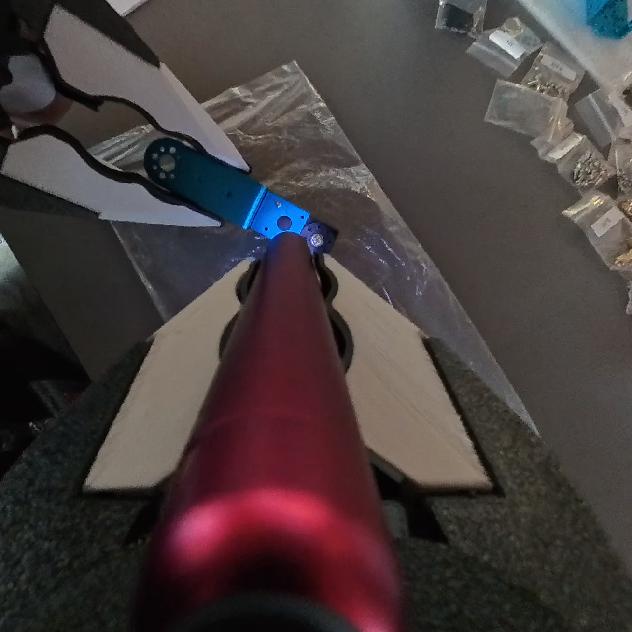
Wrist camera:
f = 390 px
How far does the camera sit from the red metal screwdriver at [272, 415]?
The red metal screwdriver at [272, 415] sits about 56 mm away.
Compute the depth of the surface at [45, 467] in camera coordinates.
64 mm.
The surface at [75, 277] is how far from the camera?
It's about 235 mm away.
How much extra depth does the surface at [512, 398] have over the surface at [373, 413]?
190 mm farther.
